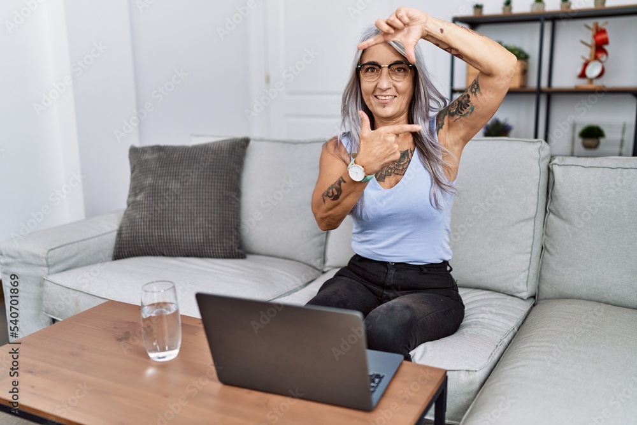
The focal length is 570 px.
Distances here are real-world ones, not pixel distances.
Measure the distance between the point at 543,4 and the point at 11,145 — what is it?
9.82ft

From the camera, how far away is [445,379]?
3.51 feet

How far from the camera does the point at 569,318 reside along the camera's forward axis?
5.09 ft

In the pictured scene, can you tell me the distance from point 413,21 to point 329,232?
0.95 m

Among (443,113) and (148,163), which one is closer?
(443,113)

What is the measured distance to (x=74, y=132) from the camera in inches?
111

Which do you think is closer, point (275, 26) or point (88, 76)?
point (88, 76)

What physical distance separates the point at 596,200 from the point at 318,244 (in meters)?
0.96

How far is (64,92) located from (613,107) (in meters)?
3.15

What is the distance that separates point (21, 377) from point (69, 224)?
1209 mm

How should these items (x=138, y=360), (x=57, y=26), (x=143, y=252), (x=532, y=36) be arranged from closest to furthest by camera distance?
(x=138, y=360), (x=143, y=252), (x=57, y=26), (x=532, y=36)

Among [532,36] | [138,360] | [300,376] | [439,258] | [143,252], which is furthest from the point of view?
[532,36]

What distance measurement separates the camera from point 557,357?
1.33 metres

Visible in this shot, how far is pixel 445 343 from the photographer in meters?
1.42

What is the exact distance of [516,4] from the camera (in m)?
3.65

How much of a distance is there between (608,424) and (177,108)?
3.13 metres

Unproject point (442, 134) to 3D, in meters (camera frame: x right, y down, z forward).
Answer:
(0.34, -0.21, 1.55)

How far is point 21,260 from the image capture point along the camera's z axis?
204 cm

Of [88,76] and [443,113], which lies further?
[88,76]

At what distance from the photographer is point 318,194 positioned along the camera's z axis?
1490 millimetres

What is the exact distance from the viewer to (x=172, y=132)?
3633 millimetres

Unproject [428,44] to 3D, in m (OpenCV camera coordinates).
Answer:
(0.75, -1.14, 3.89)

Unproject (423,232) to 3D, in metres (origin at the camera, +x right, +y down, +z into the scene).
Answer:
(0.28, 0.05, 1.53)
